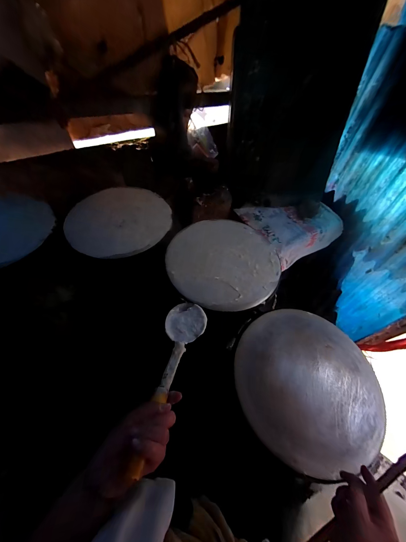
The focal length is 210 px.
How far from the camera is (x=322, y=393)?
20.37 inches

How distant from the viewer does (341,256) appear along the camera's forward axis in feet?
3.690

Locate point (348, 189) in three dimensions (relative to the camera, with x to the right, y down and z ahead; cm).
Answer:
(69.8, -39.1, 100.9)

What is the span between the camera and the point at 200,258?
27.09 inches

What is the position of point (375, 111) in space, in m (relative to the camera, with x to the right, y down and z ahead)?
(0.674, -0.621, 0.820)

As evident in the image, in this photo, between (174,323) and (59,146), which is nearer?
(174,323)

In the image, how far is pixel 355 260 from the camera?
1056 mm

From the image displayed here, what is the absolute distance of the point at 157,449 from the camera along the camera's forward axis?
0.912 feet

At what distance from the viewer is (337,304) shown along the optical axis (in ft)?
4.046

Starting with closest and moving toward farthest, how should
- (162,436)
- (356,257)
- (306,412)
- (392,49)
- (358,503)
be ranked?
1. (162,436)
2. (358,503)
3. (306,412)
4. (392,49)
5. (356,257)

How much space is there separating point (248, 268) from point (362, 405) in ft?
1.474

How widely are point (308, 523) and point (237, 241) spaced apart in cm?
71.9

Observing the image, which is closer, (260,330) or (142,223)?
(260,330)

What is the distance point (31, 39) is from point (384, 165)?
4.106 ft

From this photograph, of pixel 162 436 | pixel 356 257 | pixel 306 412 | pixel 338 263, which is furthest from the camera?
pixel 338 263

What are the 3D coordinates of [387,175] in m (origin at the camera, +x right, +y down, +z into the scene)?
(0.739, -0.379, 0.838)

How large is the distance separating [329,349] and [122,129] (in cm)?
115.3

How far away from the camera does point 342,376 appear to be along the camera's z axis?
0.551 metres

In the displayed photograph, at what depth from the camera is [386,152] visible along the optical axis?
0.826m

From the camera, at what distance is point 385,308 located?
3.291 feet

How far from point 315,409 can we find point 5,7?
1.359m

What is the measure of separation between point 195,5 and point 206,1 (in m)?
0.040

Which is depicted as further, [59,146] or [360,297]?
[360,297]
